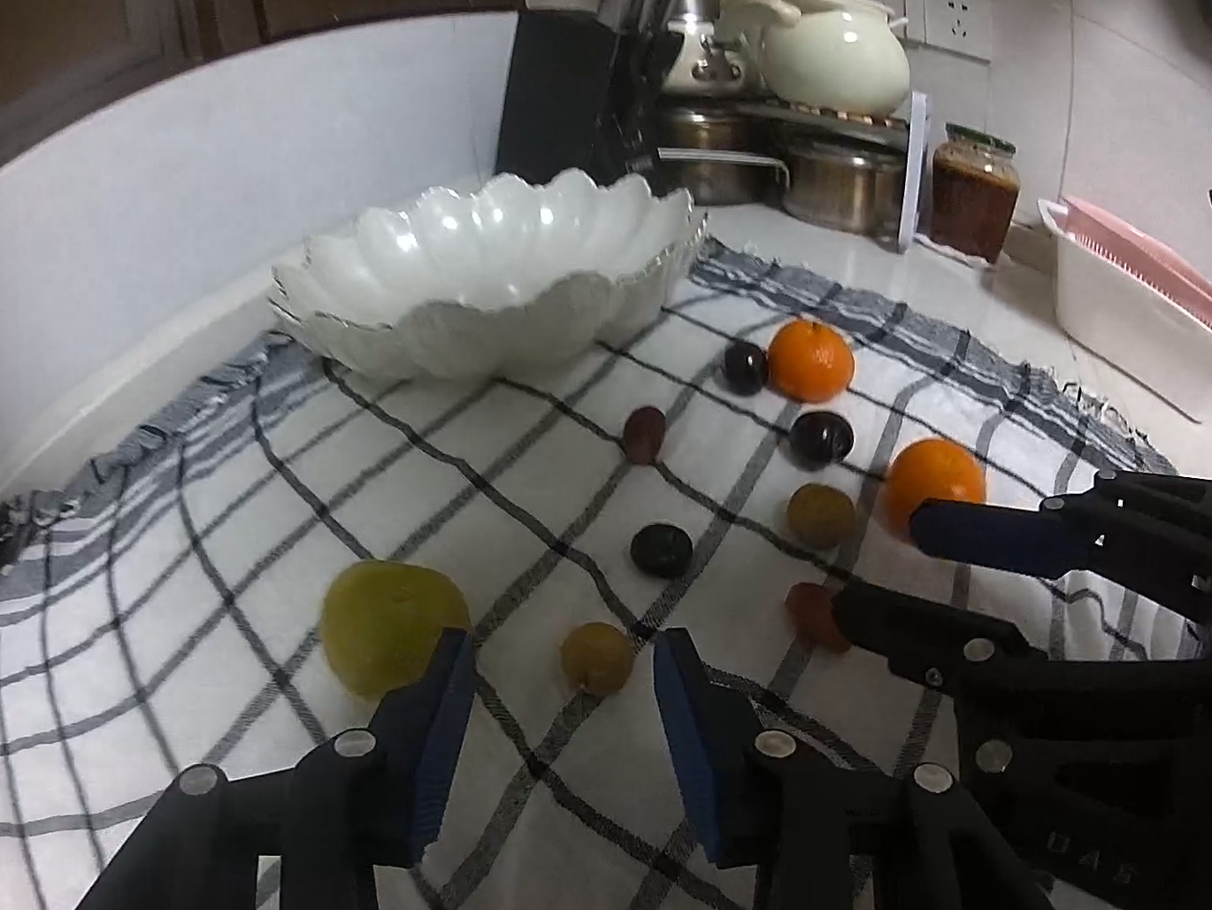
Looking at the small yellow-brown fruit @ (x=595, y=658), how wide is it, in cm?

2.3 centimetres

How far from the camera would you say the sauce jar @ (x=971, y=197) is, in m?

0.366 metres

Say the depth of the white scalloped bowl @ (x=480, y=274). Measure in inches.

15.5 inches

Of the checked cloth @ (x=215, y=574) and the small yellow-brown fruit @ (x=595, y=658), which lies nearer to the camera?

the small yellow-brown fruit

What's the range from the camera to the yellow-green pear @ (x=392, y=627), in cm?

14.4 centimetres

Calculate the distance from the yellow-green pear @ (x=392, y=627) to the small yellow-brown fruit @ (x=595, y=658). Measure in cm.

6.0 centimetres

